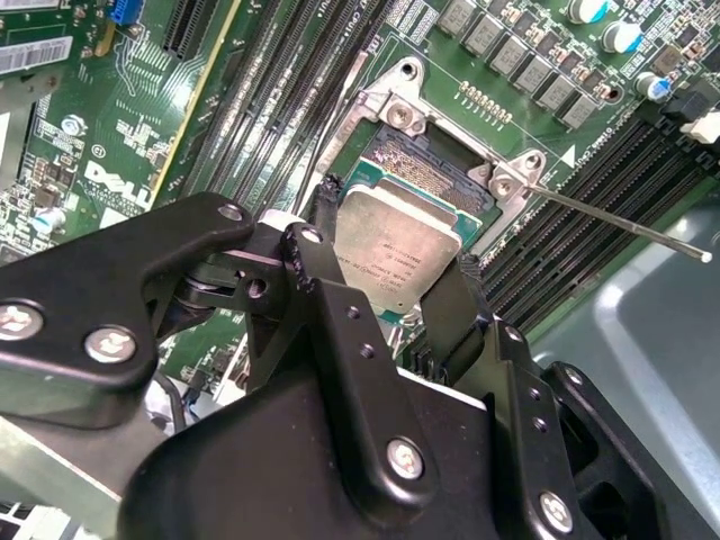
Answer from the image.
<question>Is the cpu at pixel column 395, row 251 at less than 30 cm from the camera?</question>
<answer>yes</answer>
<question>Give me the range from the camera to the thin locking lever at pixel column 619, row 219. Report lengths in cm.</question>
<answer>12.1 cm from the camera.</answer>
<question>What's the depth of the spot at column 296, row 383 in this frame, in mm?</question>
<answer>74 mm or so.</answer>
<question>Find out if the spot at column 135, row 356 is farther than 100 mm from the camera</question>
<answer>no</answer>
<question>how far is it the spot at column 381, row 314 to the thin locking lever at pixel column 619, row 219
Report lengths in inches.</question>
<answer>I'd say 3.3 in.</answer>
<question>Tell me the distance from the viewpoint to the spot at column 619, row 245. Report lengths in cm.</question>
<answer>Around 17.7 cm.</answer>
